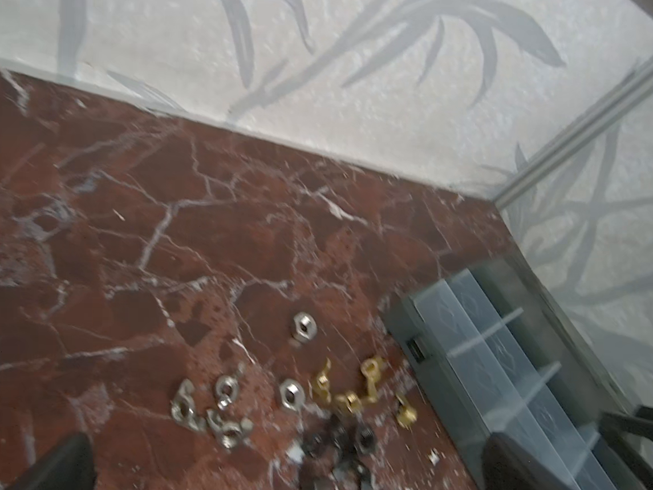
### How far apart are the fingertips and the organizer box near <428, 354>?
355 mm

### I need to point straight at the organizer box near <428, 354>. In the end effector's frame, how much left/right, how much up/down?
150 mm to the right, 200 mm down

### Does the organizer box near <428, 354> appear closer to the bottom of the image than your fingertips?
no

